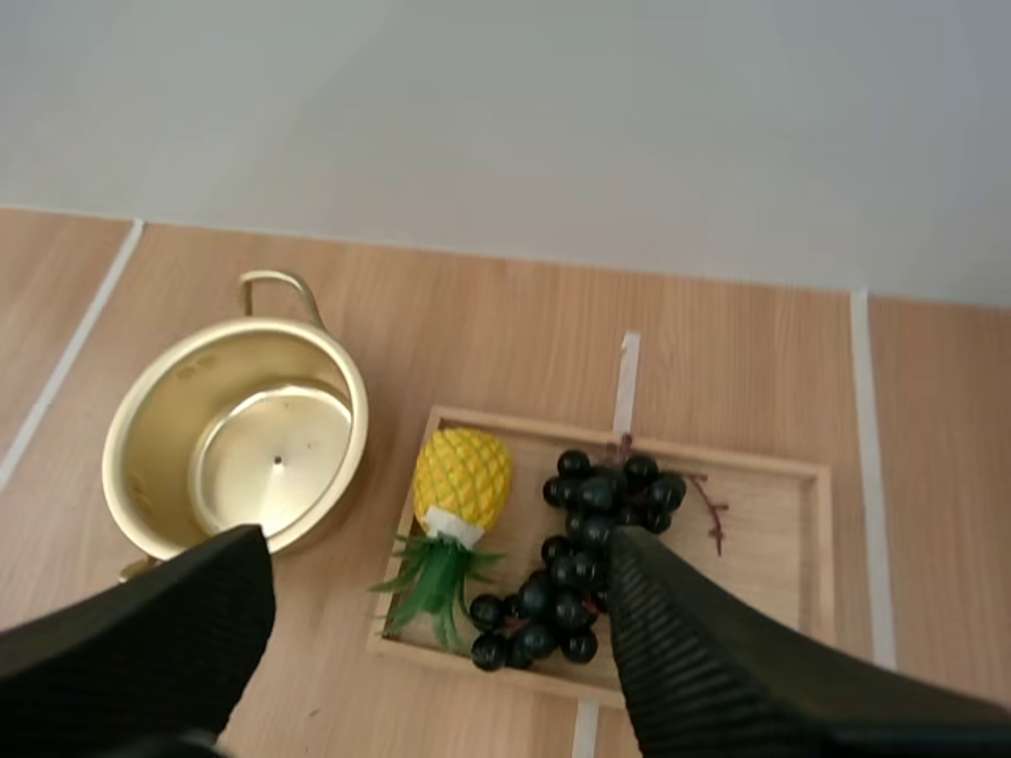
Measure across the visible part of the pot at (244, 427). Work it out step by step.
Actual size ≈ 16.7 cm
Opposite edges: (106, 438), (366, 393)
Size in the image = √((366 - 106)² + (438 - 393)²) = 264 px
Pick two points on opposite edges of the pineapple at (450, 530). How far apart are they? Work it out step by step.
Actual size ≈ 10.9 cm
Opposite edges: (421, 612), (485, 432)
Size in the image = √((485 - 421)² + (612 - 432)²) = 191 px
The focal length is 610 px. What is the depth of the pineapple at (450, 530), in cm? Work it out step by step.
Depth = focal length × actual size / size in the image = 610 × 10.9 / 191 = 34.8 cm
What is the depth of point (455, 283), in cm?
49.8
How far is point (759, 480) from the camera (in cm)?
39.5
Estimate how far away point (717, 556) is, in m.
0.378
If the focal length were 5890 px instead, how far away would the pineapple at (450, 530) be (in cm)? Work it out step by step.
Depth = focal length × actual size / size in the image = 5890 × 10.9 / 191 = 336.1 cm
